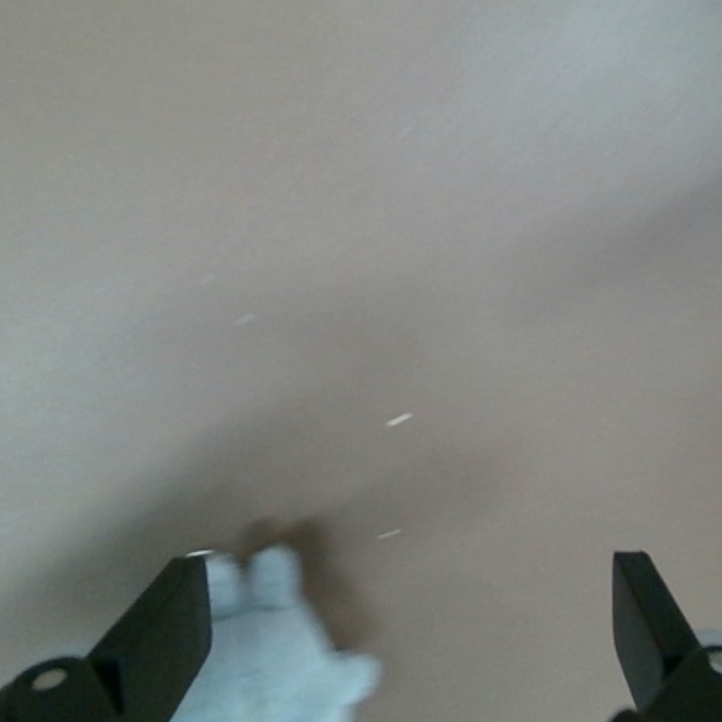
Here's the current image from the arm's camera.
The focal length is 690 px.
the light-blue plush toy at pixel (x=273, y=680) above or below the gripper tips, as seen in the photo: Below.
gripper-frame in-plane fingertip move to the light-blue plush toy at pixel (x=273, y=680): Left 0.058 metres, then down 0.089 metres.
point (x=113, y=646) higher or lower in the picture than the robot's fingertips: Lower.
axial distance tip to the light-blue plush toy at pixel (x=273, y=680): 0.085 metres.
